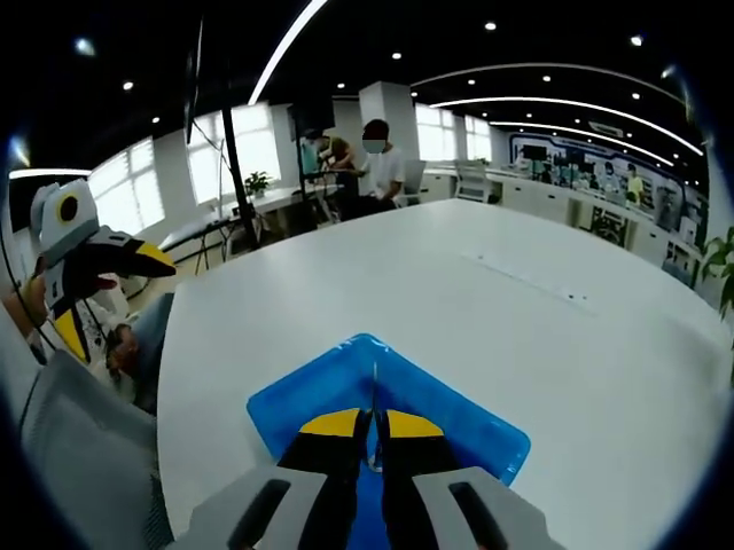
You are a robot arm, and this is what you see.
Figure out whether the container at (286, 413) or the point at (364, 350) is nearer the camera. Reply in plain English.
Answer: The nearer one is the container at (286, 413).
I need to know which is nearer the camera, the point at (372, 290) or the point at (401, 379). Reply in plain English.
Answer: Pretty sure it's the point at (401, 379).
The point at (171, 215) vs the point at (513, 130): is the first one nearer the camera? (Y/N)
Answer: Y.
What's the camera depth reading for the point at (345, 405)? Measure in millimetres. Reply in plain English.
Answer: That's 203 mm.
Determine whether the point at (195, 390) is located at a distance greater than 400 mm from the camera. (Y/N)
Answer: N.
